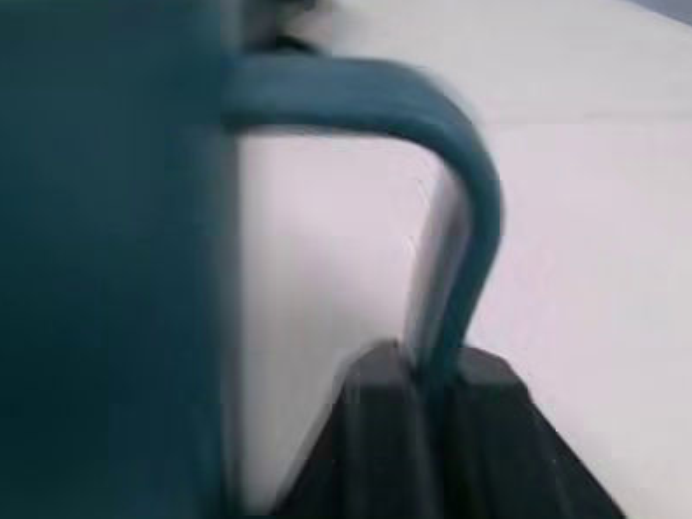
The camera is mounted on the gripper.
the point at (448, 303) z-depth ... 2.9 in
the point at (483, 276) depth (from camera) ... 2.9 in
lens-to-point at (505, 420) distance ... 2.7 in
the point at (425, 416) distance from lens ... 2.8 in
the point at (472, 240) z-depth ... 2.8 in
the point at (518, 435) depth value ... 2.6 in
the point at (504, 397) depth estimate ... 2.8 in
